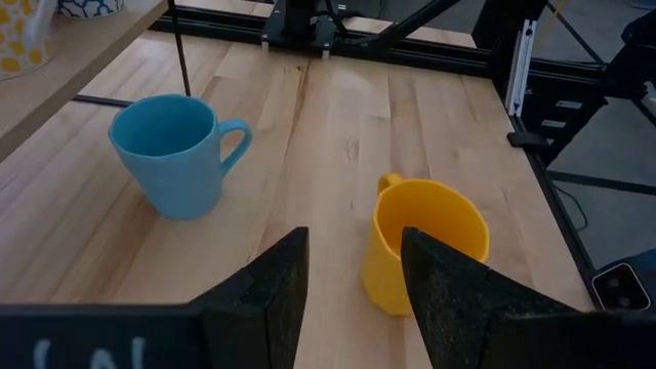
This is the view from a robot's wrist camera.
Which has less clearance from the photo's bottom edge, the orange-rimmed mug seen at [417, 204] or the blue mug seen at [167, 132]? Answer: The orange-rimmed mug.
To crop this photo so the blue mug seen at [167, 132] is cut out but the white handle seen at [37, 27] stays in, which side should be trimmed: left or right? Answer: Right.
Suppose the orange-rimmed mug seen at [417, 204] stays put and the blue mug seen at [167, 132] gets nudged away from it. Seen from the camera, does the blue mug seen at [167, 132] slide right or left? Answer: Left.
